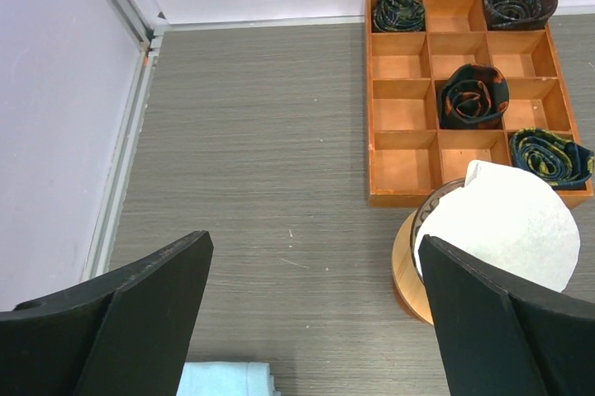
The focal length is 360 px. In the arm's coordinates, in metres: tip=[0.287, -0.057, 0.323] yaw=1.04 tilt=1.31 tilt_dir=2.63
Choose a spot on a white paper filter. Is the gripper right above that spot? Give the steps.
White paper filter: at (502, 218)
Going straight down, the gripper lands at: (330, 321)
Offset right in the picture ≈ 0.121 m
Offset up in the picture ≈ 0.042 m
Picture right, in the arm's axes = (cos(yaw), sin(yaw)) = (cos(1.04), sin(1.04)) = (0.506, 0.862)
Picture up, in the arm's axes = (-sin(yaw), cos(yaw)) = (-0.862, 0.506)
Move = offset right · picture right + offset up · picture up = 0.121 · (0.506, 0.862) + 0.042 · (-0.862, 0.506) = (0.025, 0.126) m
New position = tip + move = (0.287, -0.057) + (0.025, 0.126) = (0.312, 0.069) m
Length of the move = √(0.025² + 0.126²) = 0.128 m
Lined up (within 0.02 m)? 0.128 ≥ 0.02, so no
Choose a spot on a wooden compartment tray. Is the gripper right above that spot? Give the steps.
Wooden compartment tray: at (420, 154)
Going straight down, the gripper lands at: (330, 321)
Offset right in the picture ≈ 0.127 m
Offset up in the picture ≈ 0.217 m
Picture right, in the arm's axes = (cos(yaw), sin(yaw)) = (cos(1.04), sin(1.04)) = (0.506, 0.862)
Picture up, in the arm's axes = (-sin(yaw), cos(yaw)) = (-0.862, 0.506)
Move = offset right · picture right + offset up · picture up = 0.127 · (0.506, 0.862) + 0.217 · (-0.862, 0.506) = (-0.123, 0.219) m
New position = tip + move = (0.287, -0.057) + (-0.123, 0.219) = (0.164, 0.162) m
Length of the move = √((-0.123)² + 0.219²) = 0.251 m
Lined up (within 0.02 m)? 0.251 ≥ 0.02, so no
